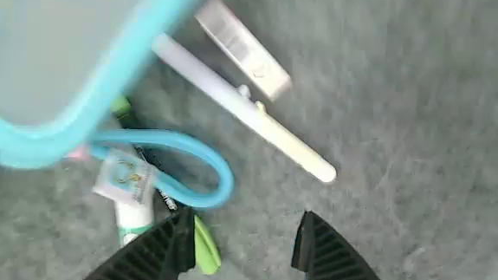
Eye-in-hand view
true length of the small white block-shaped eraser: 66 mm
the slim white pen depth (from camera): 230 mm
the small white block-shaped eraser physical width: 18 mm
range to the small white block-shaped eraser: 224 mm
